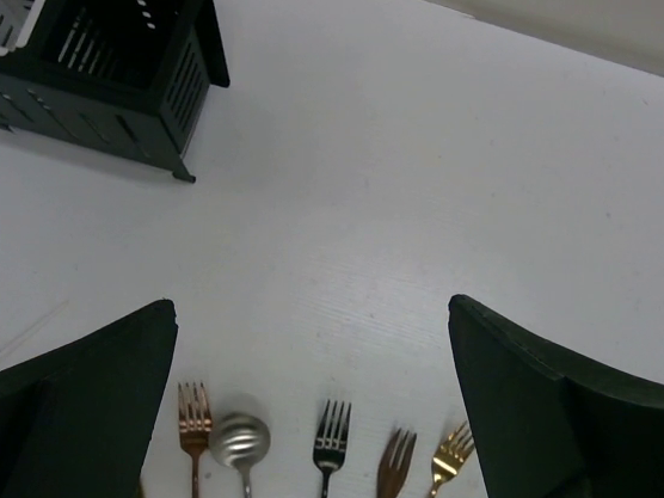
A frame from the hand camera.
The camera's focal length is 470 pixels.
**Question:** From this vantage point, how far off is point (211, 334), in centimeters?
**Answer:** It's about 40.1 cm away.

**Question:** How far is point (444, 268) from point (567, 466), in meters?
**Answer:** Straight line: 0.363 m.

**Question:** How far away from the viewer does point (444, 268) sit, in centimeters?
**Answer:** Somewhere near 43.2 cm.

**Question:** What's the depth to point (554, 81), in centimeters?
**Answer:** Roughly 48.3 cm from the viewpoint.

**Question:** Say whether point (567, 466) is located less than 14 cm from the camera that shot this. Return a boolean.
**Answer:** true

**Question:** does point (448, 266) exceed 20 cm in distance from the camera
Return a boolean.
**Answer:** true

